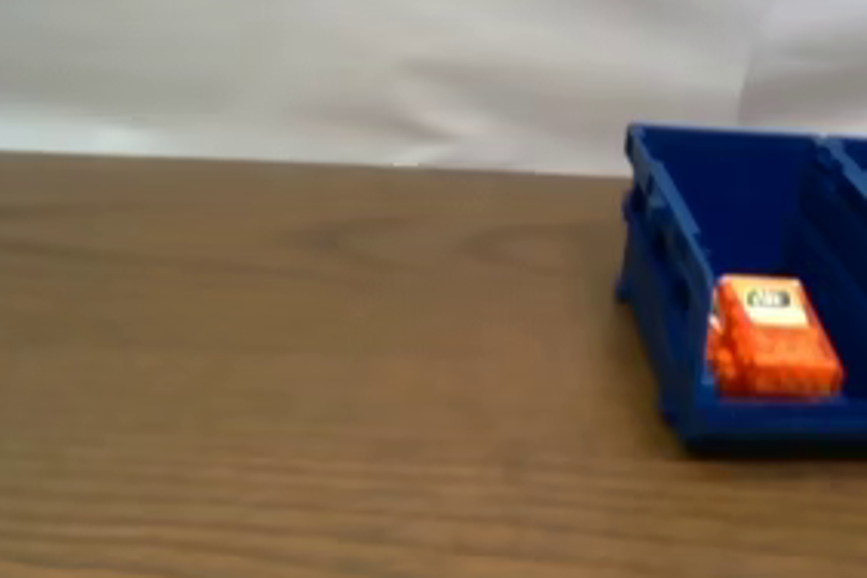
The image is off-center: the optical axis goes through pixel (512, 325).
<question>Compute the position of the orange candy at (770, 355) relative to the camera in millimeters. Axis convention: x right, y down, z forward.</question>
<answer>(99, 11, 384)</answer>
